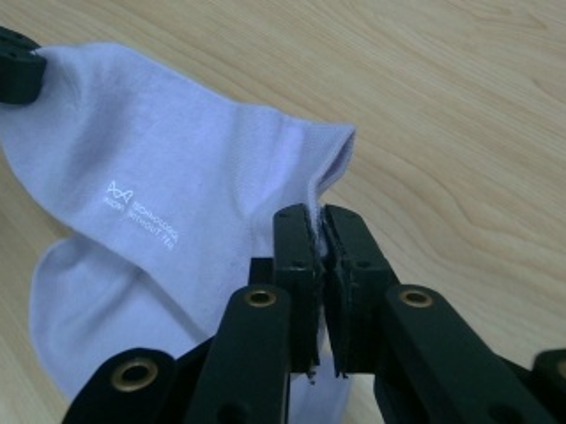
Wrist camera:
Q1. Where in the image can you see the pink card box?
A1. I don't see any pink card box in this image.

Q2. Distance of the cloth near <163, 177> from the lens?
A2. The cloth near <163, 177> sits about 15.8 cm away.

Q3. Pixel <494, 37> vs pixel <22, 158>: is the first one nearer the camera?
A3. no

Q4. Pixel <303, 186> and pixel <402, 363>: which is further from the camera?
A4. Pixel <303, 186> lies farther out.

